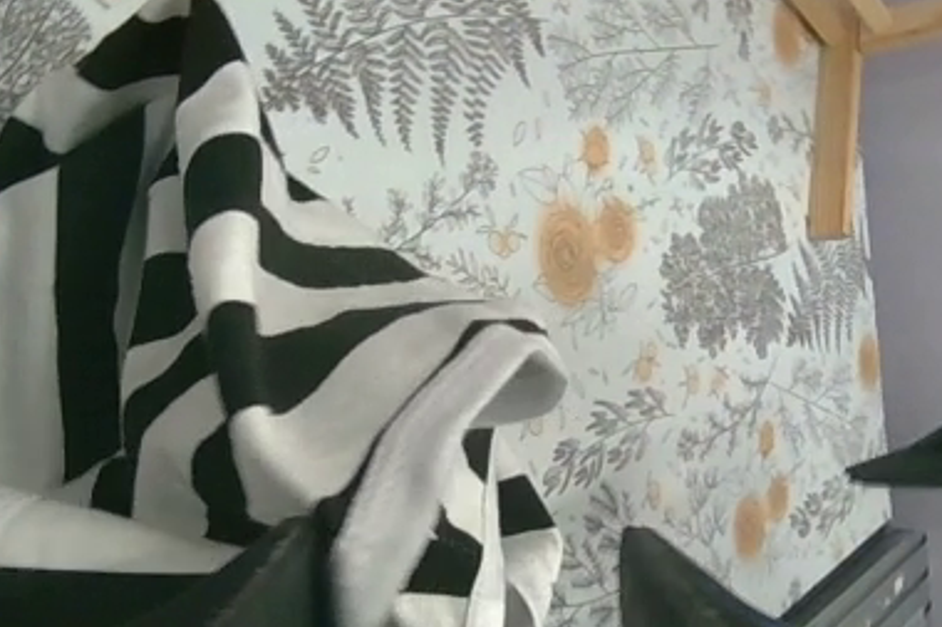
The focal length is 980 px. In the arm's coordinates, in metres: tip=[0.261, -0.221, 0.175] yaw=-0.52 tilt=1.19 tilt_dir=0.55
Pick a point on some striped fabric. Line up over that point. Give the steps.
Striped fabric: at (70, 444)
Spot straight below the gripper: (8, 524)
Gap right in the picture ≈ 0.002 m
Gap up in the picture ≈ 0.020 m
Picture right, in the arm's axes = (cos(yaw), sin(yaw)) = (cos(-0.52), sin(-0.52)) = (0.868, -0.497)
Picture up, in the arm's axes = (-sin(yaw), cos(yaw)) = (0.497, 0.868)
Move = gap right × picture right + gap up × picture up = 0.002 × (0.868, -0.497) + 0.020 × (0.497, 0.868) = (0.012, 0.016) m
Goal = tip + move = (0.261, -0.221) + (0.012, 0.016) = (0.273, -0.205) m
Distance to move = √(0.012² + 0.016²) = 0.02000 m
Lined up before the move (within 0.02 m)? 0.02000 ≥ 0.02, so no
